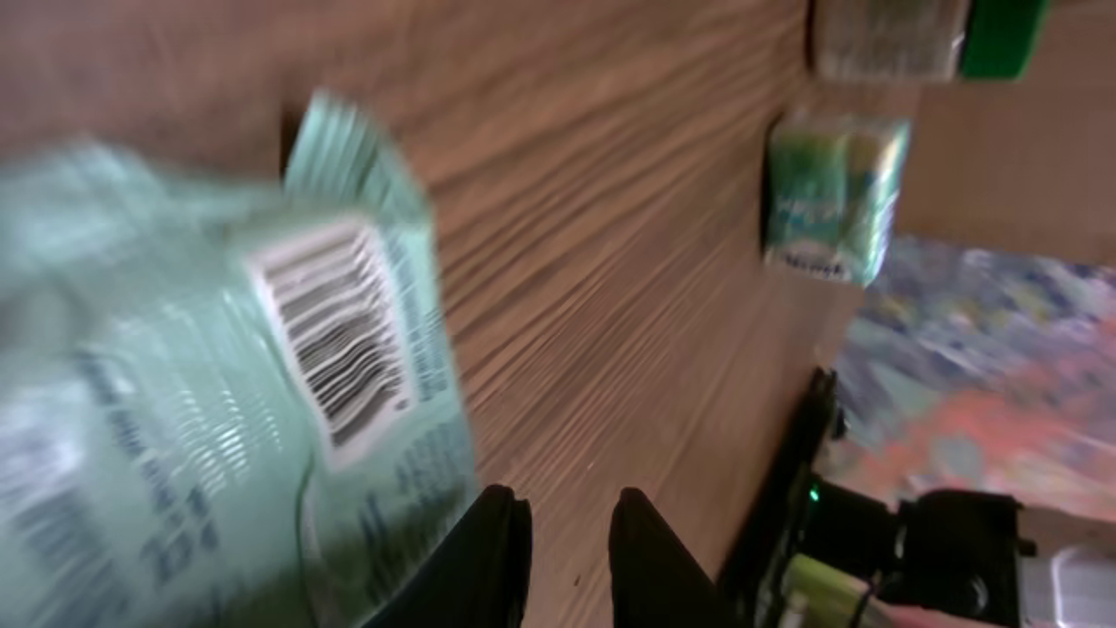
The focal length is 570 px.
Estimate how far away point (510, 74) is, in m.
0.109
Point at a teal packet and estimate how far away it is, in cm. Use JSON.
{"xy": [834, 156], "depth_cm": 23.5}
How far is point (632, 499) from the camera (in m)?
0.087
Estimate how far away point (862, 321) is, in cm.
97.2
